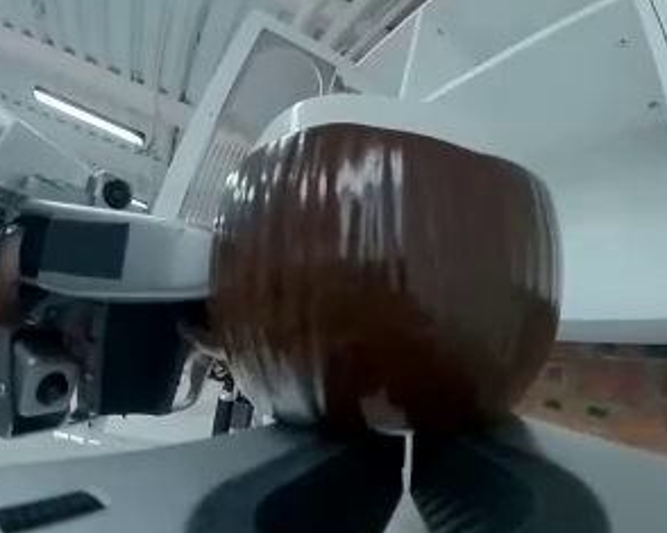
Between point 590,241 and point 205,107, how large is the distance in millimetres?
778

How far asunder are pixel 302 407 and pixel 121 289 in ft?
0.260

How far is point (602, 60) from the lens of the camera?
0.286 m

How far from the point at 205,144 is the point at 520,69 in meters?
0.605

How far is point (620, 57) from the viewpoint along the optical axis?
0.890 ft

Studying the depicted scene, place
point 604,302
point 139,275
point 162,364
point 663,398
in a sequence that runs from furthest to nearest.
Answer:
1. point 663,398
2. point 604,302
3. point 162,364
4. point 139,275

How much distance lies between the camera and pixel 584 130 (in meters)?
0.412

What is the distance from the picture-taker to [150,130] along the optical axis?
3625 millimetres

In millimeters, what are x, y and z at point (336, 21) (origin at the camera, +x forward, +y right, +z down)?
(1401, -26, -1153)

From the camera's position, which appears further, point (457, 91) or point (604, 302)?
point (457, 91)

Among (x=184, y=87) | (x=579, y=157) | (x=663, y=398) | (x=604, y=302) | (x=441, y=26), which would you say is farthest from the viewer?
(x=184, y=87)

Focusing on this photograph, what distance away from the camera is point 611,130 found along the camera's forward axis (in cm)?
38.8

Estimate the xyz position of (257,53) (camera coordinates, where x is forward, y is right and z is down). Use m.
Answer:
(0.737, -0.199, -0.500)

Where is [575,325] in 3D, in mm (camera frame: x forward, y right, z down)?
(245, 201, 55)

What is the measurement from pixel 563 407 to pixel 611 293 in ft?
0.675

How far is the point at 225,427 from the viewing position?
1001 mm

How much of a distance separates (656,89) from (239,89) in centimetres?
78.7

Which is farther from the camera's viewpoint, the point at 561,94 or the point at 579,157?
the point at 579,157

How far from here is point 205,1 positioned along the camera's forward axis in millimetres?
1875

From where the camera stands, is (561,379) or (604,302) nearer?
(604,302)

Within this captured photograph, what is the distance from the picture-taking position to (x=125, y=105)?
3176 millimetres

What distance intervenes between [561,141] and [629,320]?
404 mm

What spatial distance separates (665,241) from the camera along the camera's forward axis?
322mm
